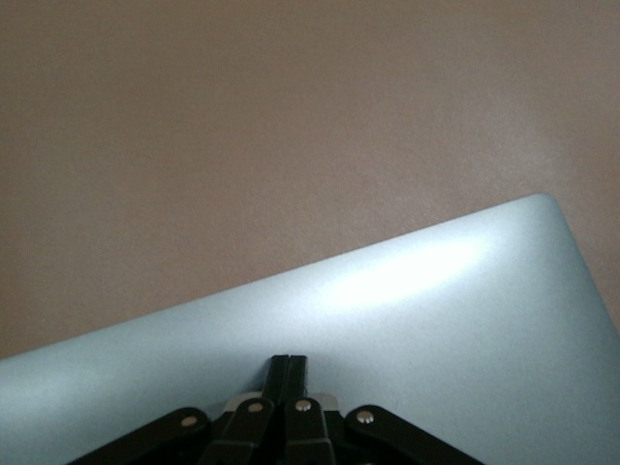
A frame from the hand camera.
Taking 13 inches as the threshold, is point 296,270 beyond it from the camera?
No

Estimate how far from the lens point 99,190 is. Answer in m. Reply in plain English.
The camera sees point 99,190 at a depth of 0.18 meters.

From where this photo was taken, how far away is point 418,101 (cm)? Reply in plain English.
From the viewpoint of this photo, point 418,101 is 21 centimeters away.

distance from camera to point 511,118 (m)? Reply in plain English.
Looking through the camera, point 511,118 is about 0.21 meters away.

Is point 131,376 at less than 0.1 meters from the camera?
No

